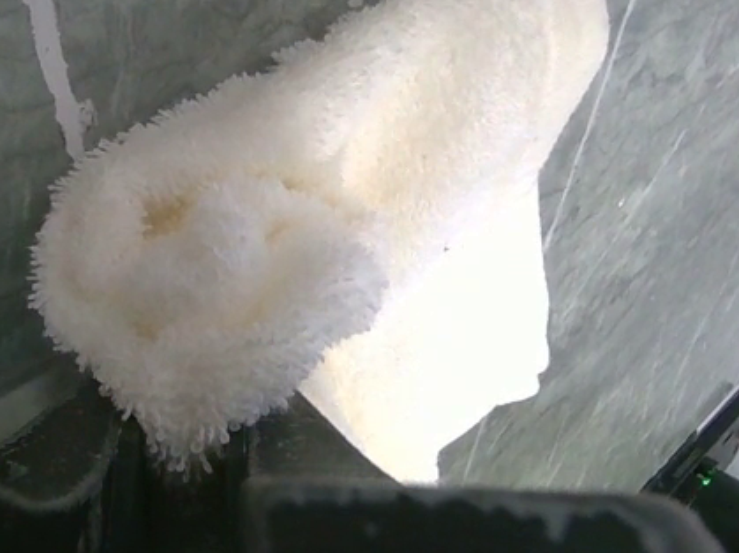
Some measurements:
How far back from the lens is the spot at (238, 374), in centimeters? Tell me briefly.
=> The depth of the spot at (238, 374) is 10.5 centimeters.
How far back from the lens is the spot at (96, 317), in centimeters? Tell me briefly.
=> The depth of the spot at (96, 317) is 10.9 centimeters.
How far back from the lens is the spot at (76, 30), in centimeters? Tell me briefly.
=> The depth of the spot at (76, 30) is 11.6 centimeters.
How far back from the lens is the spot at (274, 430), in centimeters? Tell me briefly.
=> The depth of the spot at (274, 430) is 8.9 centimeters.
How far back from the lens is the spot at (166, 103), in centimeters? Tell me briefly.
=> The depth of the spot at (166, 103) is 13.5 centimeters.
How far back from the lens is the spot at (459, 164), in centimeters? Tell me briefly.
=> The depth of the spot at (459, 164) is 15.3 centimeters.
